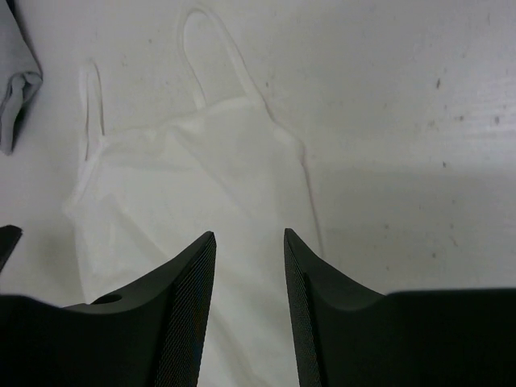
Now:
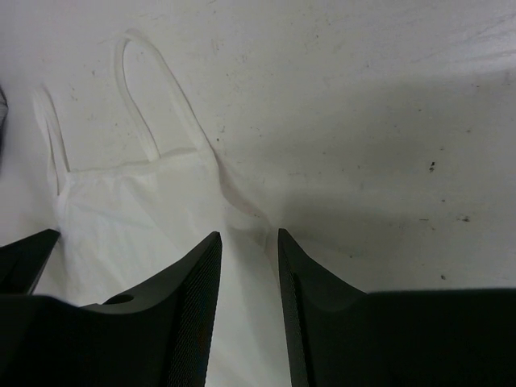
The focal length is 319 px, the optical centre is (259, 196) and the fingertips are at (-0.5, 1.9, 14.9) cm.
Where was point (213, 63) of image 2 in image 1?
[270, 25]
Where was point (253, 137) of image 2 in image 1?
[299, 79]
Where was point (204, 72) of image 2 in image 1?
[261, 32]
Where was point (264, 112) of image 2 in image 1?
[310, 59]
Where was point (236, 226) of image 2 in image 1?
[277, 153]
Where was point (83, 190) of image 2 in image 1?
[119, 147]
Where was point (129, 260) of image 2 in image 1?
[159, 206]
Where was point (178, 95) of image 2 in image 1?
[234, 52]
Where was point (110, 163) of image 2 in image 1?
[155, 118]
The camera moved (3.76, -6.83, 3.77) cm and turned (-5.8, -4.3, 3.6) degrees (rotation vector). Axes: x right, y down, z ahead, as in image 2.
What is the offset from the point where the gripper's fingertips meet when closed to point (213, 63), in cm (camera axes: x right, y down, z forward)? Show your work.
Match in image 1: (270, 25)
Lens distortion: small
Without the rotation = (270, 25) rotated by (5.8, 4.3, -3.6) degrees = (283, -21)
Shift in y = -21 − 63 = -84 px
Pixels from centre = -21 − 196 = -217 px
Depth = (focal length × move down − pixels from centre × move ahead) ÷ shift = (319 × (-6.83) − (-217) × 3.77) ÷ (-84) = (-2178.77 − (-818.09)) ÷ (-84) = -1360.68 ÷ (-84) = 16.2 cm
Right of the camera = (x − centre x) × depth ÷ focal length = (213 − 259) × 16.2 ÷ 319 = -2.3 cm
Down from the camera = (y − centre y) × depth ÷ focal length = (63 − 196) × 16.2 ÷ 319 = -6.8 cm
Offset = (right, down, depth) − fingertips = (-2.3, -6.8, 16.2) − (-0.5, 1.9, 14.9) = (-1.8, -8.7, 1.3) cm
Would the fingertips close on that exact spot? no
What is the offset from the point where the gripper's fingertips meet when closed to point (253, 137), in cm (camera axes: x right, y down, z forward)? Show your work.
Match in image 1: (299, 79)
Lens distortion: small
Without the rotation = (299, 79) rotated by (5.8, 4.3, -3.6) degrees = (317, 36)
Shift in y = 36 − 137 = -101 px
Pixels from centre = 36 − 196 = -160 px
Depth = (focal length × move down − pixels from centre × move ahead) ÷ shift = (319 × (-6.83) − (-160) × 3.77) ÷ (-101) = (-2178.77 − (-603.2)) ÷ (-101) = -1575.57 ÷ (-101) = 15.6 cm
Right of the camera = (x − centre x) × depth ÷ focal length = (253 − 259) × 15.6 ÷ 319 = -0.3 cm
Down from the camera = (y − centre y) × depth ÷ focal length = (137 − 196) × 15.6 ÷ 319 = -2.9 cm
Offset = (right, down, depth) − fingertips = (-0.3, -2.9, 15.6) − (-0.5, 1.9, 14.9) = (0.2, -4.8, 0.7) cm
Would the fingertips close on that exact spot? no
